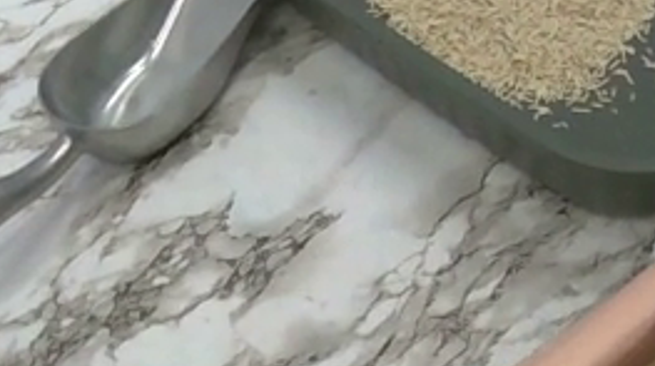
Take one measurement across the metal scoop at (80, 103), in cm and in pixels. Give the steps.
Actual size ≈ 6.6 cm
Edges: (49, 62), (126, 164)
Size in the image = √((126 - 49)² + (164 - 62)²) = 128 px
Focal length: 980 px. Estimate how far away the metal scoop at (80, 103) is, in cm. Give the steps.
Distance = focal length × actual size / size in the image = 980 × 6.6 / 128 = 50.5 cm
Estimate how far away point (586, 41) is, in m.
0.495
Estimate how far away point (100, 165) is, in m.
0.515
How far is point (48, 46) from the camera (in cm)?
56.7
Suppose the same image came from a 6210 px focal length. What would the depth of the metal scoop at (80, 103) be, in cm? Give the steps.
Distance = focal length × actual size / size in the image = 6210 × 6.6 / 128 = 320.2 cm
